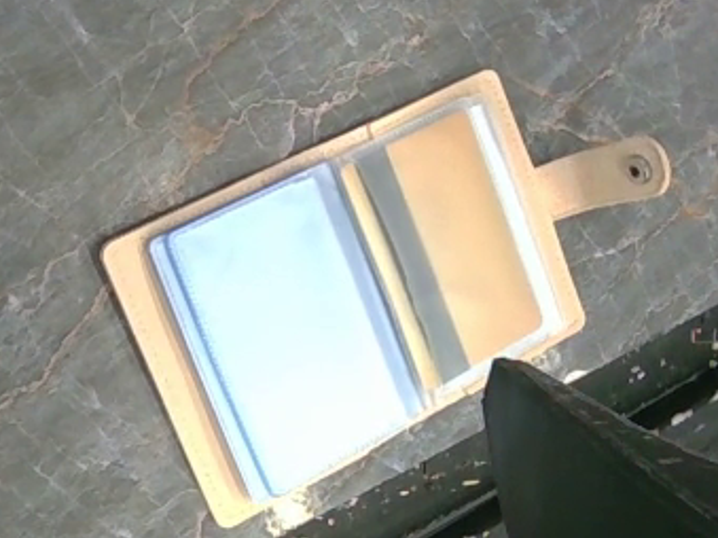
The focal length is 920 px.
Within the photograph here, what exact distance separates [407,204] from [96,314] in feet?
0.366

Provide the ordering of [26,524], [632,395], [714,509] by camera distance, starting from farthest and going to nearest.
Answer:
[632,395] > [26,524] > [714,509]

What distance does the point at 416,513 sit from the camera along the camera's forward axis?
13.87 inches

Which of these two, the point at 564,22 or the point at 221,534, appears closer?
the point at 221,534

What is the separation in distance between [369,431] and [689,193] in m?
0.168

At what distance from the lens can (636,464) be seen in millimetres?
103

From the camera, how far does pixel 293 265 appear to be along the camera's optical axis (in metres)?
0.302

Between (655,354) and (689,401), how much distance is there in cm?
2.5

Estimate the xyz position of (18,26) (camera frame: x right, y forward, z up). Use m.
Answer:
(-0.102, 0.264, 0.073)

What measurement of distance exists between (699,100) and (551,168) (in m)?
0.080

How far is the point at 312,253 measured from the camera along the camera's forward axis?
0.998 feet

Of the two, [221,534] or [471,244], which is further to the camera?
[471,244]

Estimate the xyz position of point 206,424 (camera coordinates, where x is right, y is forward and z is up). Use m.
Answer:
(-0.050, 0.293, -0.050)

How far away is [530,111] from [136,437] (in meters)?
0.185

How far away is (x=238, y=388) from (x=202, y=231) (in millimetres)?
52

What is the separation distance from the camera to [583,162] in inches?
13.44

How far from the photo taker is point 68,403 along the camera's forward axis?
276 millimetres

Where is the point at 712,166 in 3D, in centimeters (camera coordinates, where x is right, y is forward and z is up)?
(14.0, 39.1, 4.1)

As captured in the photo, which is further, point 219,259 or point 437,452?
point 437,452

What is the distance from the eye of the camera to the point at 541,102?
1.154 ft

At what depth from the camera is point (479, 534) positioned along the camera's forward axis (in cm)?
35.0

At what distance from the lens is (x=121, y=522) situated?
0.286 m

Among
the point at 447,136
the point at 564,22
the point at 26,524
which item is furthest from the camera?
the point at 564,22
